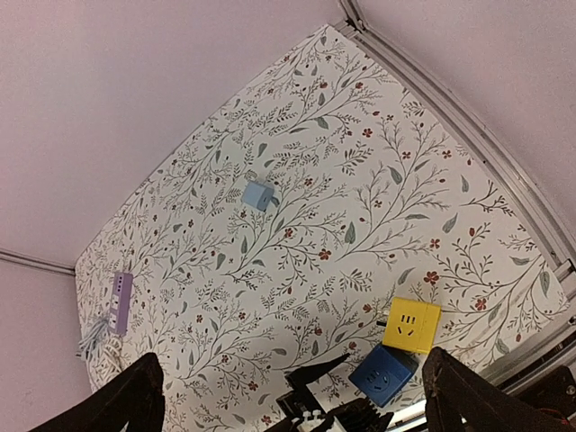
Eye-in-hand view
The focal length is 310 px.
<question>The spot at pixel <464, 330> vs the spot at pixel <277, 29>, which is nearer the lens?
(A) the spot at pixel <277, 29>
(B) the spot at pixel <464, 330></question>
<answer>(B)</answer>
<question>Tell me the distance between the camera and the spot at pixel <77, 279>.
(A) 34.3 inches
(B) 19.7 inches
(C) 6.5 inches
(D) 11.3 inches</question>
<answer>(A)</answer>
<question>Distance of the spot at pixel <490, 109> from camera < 30 inches?
(A) No
(B) Yes</question>
<answer>(B)</answer>
<question>Which is nearest the camera out of the spot at pixel <298, 330> and the spot at pixel <232, 294>?
(A) the spot at pixel <298, 330>
(B) the spot at pixel <232, 294></question>
<answer>(A)</answer>
